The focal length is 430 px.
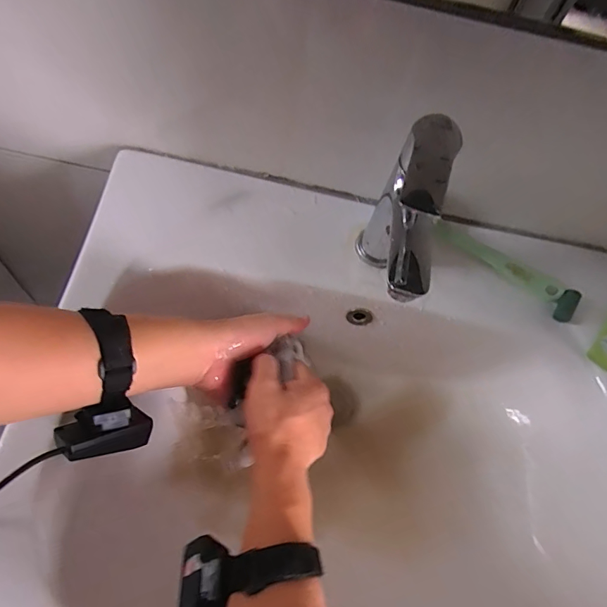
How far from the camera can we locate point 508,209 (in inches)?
23.41

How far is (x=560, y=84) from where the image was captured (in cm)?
51.8

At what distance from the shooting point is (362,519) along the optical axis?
1.511 ft

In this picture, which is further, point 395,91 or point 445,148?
point 395,91

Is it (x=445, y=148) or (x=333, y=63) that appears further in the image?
(x=333, y=63)

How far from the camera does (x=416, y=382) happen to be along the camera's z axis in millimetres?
552

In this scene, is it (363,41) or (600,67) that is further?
(600,67)

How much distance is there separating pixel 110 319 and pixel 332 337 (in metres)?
0.279

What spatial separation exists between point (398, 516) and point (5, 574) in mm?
378

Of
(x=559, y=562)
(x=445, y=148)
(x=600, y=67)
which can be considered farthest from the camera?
(x=600, y=67)

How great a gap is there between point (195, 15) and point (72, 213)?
0.368 metres

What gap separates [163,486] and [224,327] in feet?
0.623

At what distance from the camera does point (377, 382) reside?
570 mm

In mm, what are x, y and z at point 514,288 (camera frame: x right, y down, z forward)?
(224, -10, 487)

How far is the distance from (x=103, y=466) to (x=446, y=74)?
0.539m

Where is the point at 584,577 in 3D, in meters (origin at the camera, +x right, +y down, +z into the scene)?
(0.254, 0.252, 0.376)

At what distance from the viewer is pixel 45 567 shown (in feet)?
0.960

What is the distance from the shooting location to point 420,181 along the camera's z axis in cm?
32.9

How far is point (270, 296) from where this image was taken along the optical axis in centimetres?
47.1

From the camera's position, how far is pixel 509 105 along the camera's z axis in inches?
21.22

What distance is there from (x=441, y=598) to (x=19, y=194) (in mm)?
707

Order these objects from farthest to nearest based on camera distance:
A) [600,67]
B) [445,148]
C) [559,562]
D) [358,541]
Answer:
[600,67] > [358,541] > [559,562] > [445,148]

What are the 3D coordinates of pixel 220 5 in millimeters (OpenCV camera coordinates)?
(-62, -208, 340)
